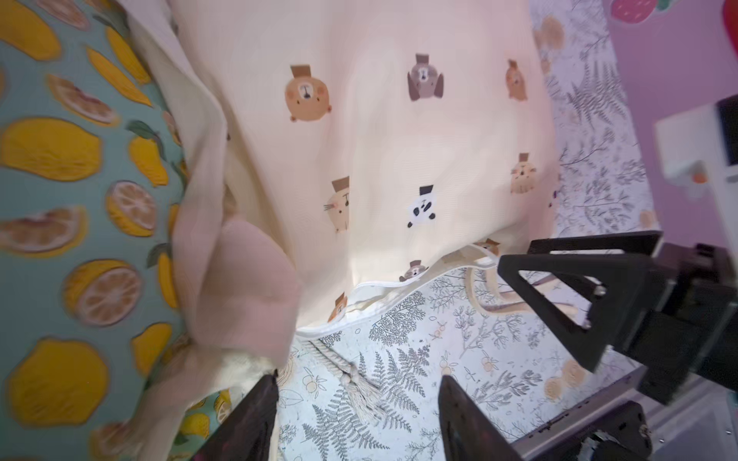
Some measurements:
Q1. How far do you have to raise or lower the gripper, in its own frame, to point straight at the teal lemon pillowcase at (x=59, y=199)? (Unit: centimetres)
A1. up 6

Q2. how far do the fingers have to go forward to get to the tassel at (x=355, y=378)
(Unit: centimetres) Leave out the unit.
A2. 11

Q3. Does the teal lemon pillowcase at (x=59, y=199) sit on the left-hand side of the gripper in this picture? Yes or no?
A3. yes

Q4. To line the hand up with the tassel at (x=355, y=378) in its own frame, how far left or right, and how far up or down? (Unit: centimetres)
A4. left 1; down 15

